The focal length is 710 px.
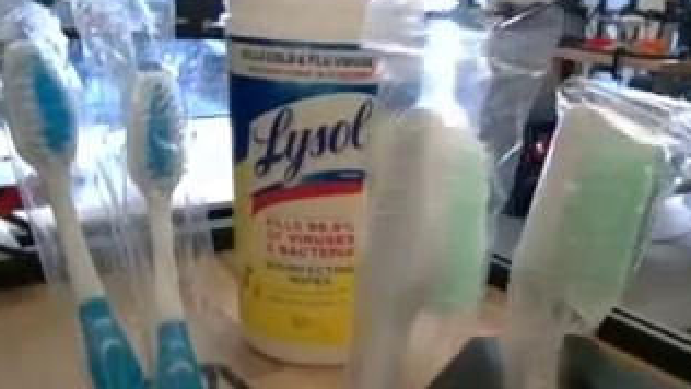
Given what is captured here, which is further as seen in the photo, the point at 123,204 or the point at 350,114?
the point at 350,114

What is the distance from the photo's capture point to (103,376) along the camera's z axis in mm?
187

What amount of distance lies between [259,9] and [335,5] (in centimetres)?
3.8

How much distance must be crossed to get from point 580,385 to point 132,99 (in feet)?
0.458

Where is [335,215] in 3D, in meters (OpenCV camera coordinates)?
(-0.004, 0.011, 0.380)

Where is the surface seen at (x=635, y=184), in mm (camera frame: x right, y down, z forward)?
(39, -2, 92)

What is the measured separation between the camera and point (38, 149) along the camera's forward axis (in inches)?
7.12

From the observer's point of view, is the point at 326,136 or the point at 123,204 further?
the point at 326,136

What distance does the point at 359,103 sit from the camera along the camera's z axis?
1.208 ft

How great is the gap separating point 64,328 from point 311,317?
0.528 feet

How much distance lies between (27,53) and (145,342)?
74mm

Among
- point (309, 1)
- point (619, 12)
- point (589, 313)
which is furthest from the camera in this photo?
point (619, 12)

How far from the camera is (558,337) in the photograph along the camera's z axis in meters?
0.100

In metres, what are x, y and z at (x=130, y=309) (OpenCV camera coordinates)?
(-0.054, 0.030, 0.194)

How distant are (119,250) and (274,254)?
203mm

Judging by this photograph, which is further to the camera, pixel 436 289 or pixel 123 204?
pixel 123 204

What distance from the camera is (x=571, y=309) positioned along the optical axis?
0.324ft

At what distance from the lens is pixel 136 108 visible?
0.189 meters

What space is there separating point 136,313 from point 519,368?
0.400 feet

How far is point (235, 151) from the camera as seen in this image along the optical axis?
1.311 feet

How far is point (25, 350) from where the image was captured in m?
0.431

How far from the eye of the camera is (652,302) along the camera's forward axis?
94.53 inches

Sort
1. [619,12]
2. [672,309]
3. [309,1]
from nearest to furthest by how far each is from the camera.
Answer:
1. [309,1]
2. [672,309]
3. [619,12]
